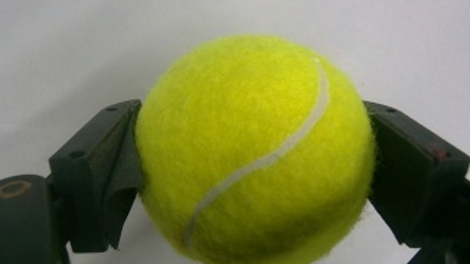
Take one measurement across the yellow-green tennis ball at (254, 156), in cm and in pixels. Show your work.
Physical span ≈ 5.2 cm
Endpoints: (140, 156), (374, 156)
Span in the image = 374 - 140 = 234 px
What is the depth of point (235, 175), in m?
0.06
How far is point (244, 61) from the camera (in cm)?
6.4
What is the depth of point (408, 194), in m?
0.07
